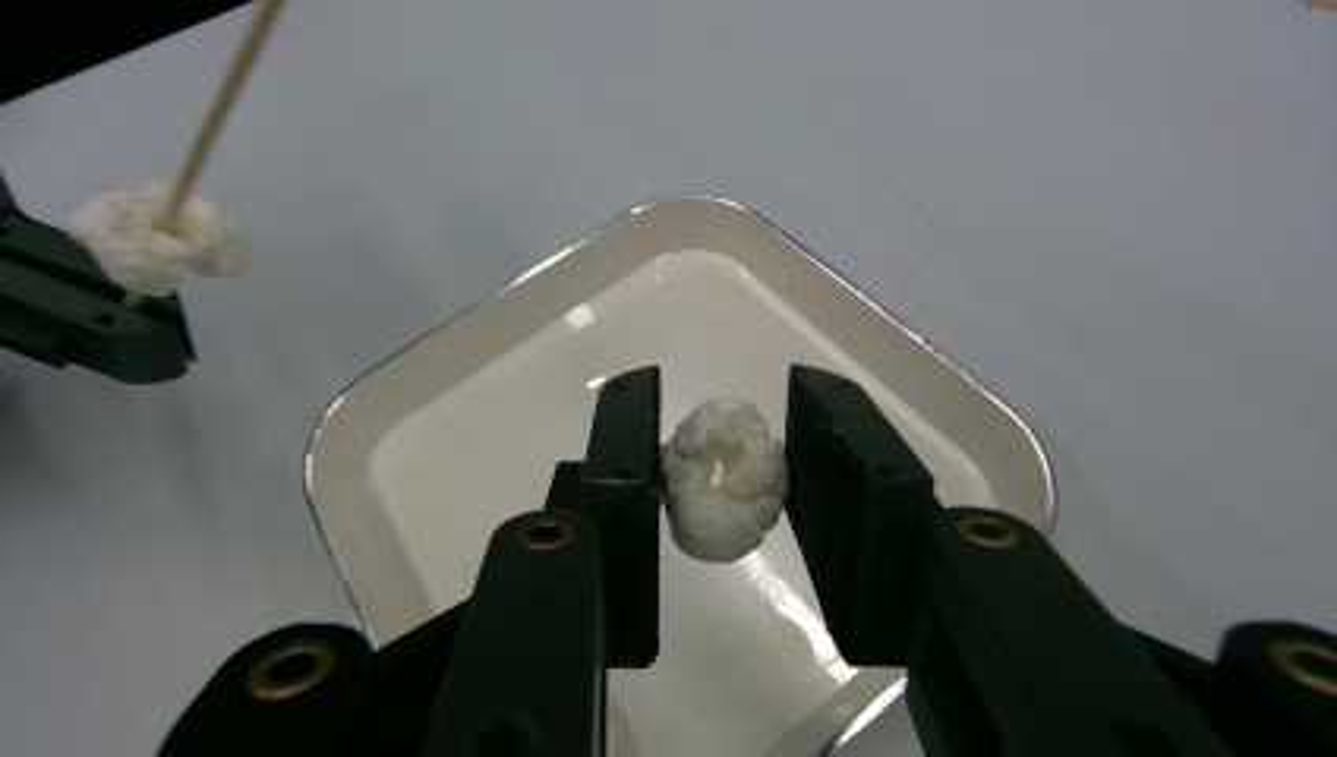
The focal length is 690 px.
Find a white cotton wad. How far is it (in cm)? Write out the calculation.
Position in the image: (726, 481)
Endpoints: (720, 402), (731, 559)
Size in the image = sqrt((731 - 720)**2 + (559 - 402)**2) = 157 px
True size ~ 2.0 cm
Depth = focal length * true size / size in the image = 690 * 2.0 / 157 = 8.8 cm
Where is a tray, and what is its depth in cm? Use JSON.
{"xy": [688, 291], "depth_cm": 21.9}
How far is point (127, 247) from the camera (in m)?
0.129
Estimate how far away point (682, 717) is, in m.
0.148
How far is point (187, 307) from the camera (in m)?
0.255
